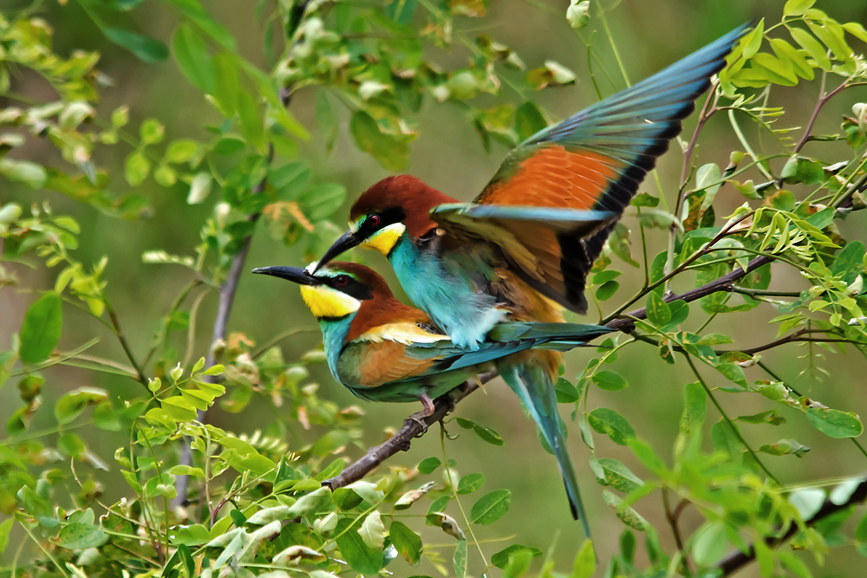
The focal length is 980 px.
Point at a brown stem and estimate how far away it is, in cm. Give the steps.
Position in the image: (224, 317)
Endpoints: (172, 504), (286, 92)
Apparent size = √((286 - 172)² + (504 - 92)²) = 427 px
Physical size ≈ 28.8 cm
Depth = focal length × physical size / apparent size = 980 × 28.8 / 427 = 66.1 cm
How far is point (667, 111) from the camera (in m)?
0.55
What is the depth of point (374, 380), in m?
0.65
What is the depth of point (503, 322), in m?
0.58
